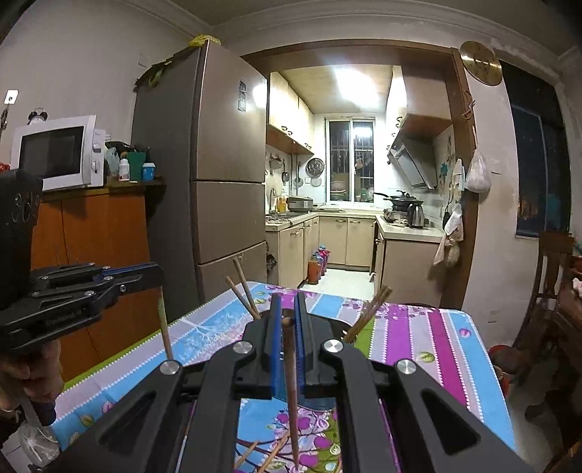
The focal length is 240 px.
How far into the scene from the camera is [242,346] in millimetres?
77

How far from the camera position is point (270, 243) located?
1.873 m

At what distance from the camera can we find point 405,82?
131.8 cm

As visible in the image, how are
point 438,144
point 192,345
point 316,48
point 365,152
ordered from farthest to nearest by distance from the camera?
point 365,152
point 438,144
point 316,48
point 192,345

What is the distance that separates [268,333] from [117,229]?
3.198ft

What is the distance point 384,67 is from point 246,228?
80.66 inches

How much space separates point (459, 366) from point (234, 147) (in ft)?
3.895

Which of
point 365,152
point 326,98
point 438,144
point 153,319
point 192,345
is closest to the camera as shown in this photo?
point 192,345

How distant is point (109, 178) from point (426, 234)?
1.922 meters

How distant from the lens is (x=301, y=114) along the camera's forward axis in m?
2.769

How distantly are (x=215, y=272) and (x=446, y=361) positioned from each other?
94.6 centimetres

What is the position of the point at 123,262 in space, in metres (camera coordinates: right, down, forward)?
(-0.702, 0.103, 0.800)

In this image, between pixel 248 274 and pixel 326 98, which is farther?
pixel 326 98

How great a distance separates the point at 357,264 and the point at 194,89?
287.4cm

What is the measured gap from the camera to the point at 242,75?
1.017 meters

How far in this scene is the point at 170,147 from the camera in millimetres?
917

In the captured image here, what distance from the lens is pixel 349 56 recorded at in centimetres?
129.3

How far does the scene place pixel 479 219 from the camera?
1081 millimetres

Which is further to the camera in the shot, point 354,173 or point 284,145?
point 354,173

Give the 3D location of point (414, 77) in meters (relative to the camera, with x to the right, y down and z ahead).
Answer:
(0.926, -1.200, 1.281)

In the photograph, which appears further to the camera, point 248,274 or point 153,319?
point 248,274

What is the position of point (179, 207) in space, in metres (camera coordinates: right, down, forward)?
(-0.483, -0.130, 0.937)

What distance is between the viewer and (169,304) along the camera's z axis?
107.5 centimetres
